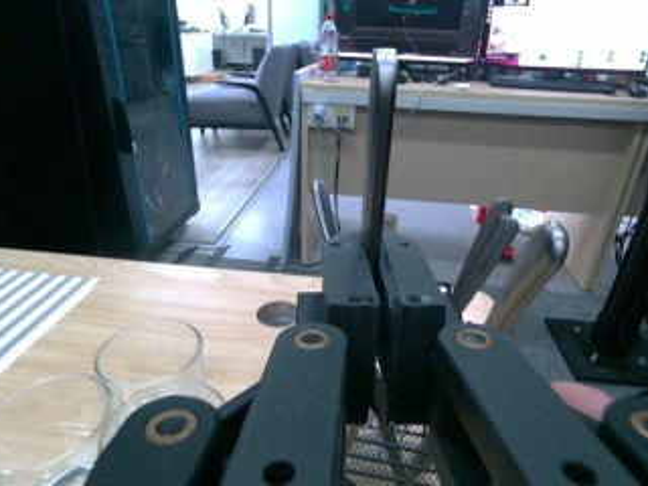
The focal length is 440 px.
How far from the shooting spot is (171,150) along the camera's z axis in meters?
1.92

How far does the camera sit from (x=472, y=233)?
2.19 metres

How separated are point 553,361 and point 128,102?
1.68 metres

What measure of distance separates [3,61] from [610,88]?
2012 millimetres

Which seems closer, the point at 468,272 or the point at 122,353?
the point at 468,272

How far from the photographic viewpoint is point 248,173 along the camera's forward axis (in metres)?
2.96

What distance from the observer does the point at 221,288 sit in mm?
543

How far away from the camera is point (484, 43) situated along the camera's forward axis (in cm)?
181.3

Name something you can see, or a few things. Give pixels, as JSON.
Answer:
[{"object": "upright dark utensil handle", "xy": [377, 132]}]

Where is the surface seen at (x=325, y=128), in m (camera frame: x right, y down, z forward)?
(0.004, -0.417, 1.603)

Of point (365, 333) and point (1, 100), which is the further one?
point (1, 100)

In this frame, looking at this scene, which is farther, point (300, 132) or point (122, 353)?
point (300, 132)

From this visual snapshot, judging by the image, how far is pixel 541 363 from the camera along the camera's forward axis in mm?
1366

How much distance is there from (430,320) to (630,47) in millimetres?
2017

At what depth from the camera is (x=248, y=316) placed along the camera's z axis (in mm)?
491

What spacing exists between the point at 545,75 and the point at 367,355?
202.4 centimetres

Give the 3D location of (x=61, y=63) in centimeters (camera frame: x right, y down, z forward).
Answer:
(-75.3, -51.5, 126.2)

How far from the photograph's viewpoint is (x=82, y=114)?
136.1 cm
